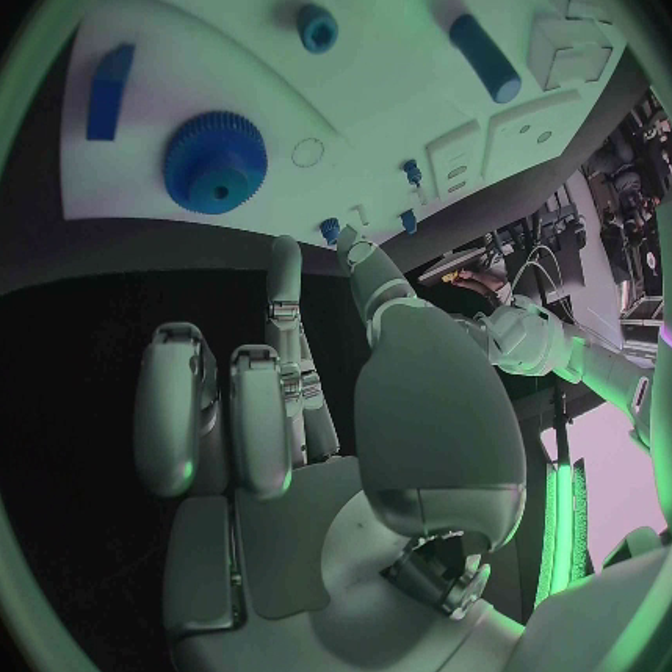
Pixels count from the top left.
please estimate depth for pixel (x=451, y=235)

about 45 cm

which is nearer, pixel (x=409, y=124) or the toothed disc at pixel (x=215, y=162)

the toothed disc at pixel (x=215, y=162)

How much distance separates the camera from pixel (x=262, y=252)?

about 25 cm

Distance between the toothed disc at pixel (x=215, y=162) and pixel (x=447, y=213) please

about 36 cm

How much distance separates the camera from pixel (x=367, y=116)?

about 10 cm

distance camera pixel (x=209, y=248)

about 19 cm

